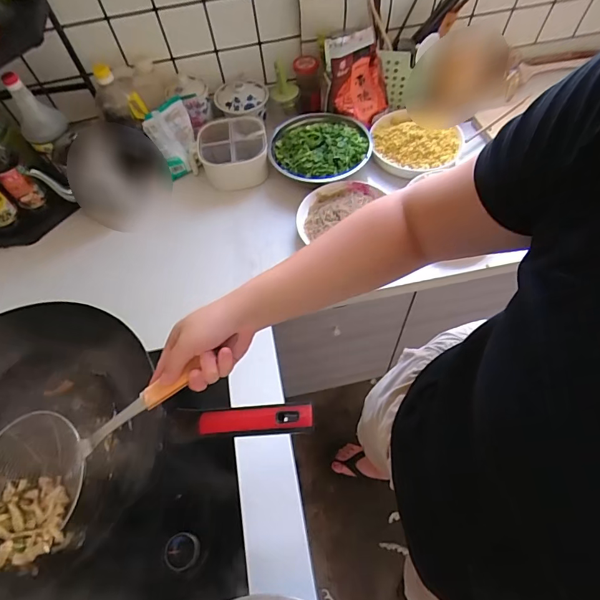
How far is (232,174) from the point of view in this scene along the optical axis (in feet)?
2.77

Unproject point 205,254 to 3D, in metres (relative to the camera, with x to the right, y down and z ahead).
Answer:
(-0.179, -0.085, 0.772)

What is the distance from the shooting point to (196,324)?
42.3 centimetres

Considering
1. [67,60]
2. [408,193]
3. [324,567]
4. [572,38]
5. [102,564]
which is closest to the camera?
[408,193]

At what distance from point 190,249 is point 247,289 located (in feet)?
1.24

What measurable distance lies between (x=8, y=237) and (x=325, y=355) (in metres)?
0.74

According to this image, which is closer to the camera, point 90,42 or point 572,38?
point 90,42

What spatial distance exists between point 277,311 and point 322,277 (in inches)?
2.40

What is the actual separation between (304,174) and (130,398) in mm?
522

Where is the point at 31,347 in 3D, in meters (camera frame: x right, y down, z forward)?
(-0.374, 0.066, 0.569)

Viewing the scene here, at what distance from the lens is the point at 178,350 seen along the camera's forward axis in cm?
42.3

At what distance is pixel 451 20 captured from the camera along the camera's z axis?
805mm

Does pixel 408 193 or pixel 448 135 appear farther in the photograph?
pixel 448 135

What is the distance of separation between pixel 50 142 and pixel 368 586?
1325 mm

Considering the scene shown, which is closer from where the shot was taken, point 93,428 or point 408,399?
point 408,399

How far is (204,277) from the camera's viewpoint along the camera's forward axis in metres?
0.79

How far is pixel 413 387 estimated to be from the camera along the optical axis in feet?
1.52

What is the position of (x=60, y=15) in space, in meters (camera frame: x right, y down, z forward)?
(-0.456, -0.541, 0.777)

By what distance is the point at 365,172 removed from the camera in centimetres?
82.1

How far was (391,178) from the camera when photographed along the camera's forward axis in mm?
830

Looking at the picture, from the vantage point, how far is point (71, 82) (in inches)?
32.44

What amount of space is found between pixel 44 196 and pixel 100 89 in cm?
23.7

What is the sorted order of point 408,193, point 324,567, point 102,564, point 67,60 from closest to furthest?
point 408,193, point 102,564, point 67,60, point 324,567
